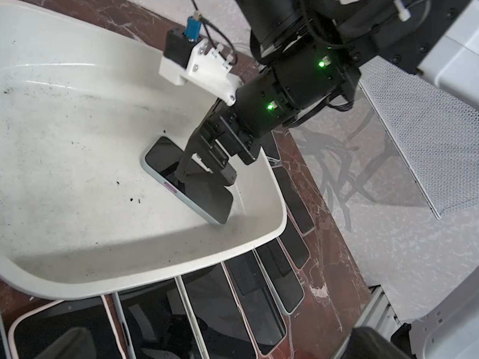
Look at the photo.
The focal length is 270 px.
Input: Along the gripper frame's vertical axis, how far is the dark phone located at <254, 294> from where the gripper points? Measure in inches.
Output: 8.4 down
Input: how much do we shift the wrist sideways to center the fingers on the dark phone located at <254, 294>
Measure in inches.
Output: 2.0 to the right
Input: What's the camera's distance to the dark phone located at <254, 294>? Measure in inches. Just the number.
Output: 15.2
